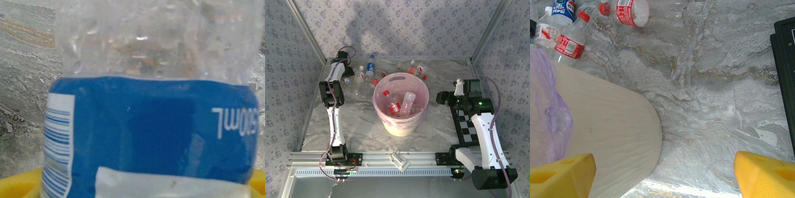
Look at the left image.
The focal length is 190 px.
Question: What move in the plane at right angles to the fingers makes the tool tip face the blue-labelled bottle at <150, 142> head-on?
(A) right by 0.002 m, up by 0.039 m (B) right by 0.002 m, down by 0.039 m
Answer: A

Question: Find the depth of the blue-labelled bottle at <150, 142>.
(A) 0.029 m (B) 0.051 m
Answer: B

